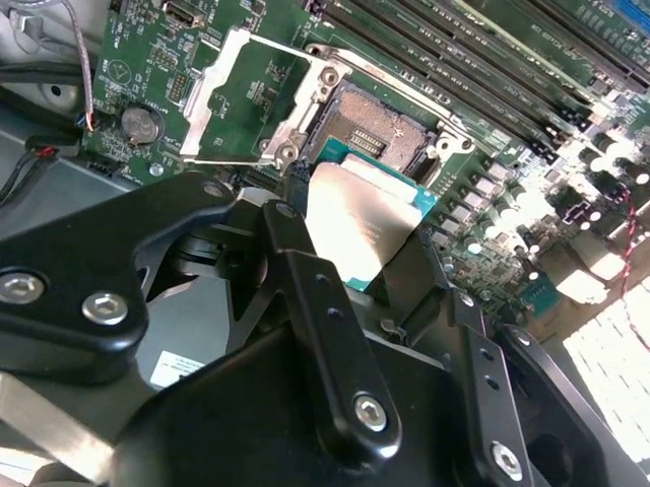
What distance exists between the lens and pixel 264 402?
6.4cm

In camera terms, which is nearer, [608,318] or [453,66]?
[453,66]

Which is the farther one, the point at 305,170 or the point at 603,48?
the point at 603,48

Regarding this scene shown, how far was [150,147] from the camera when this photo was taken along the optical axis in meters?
0.23

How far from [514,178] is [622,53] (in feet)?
0.24

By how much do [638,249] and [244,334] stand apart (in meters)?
0.23

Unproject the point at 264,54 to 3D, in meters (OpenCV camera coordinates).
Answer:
(-0.029, -0.093, 0.198)

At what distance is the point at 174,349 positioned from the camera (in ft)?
0.58

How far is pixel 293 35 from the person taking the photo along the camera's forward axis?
19.3cm

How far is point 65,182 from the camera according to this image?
0.720 feet

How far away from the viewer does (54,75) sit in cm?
22.0

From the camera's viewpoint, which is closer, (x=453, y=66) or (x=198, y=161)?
(x=453, y=66)

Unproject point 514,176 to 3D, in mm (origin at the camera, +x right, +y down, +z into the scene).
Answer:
(107, -37, 226)

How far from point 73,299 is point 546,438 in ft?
0.35

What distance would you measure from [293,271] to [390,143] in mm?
149

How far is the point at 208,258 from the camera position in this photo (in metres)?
0.10

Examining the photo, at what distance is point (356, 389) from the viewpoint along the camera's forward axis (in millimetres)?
65

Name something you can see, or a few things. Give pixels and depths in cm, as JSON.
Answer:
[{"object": "cpu cover", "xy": [215, 73], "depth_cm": 15.3}]
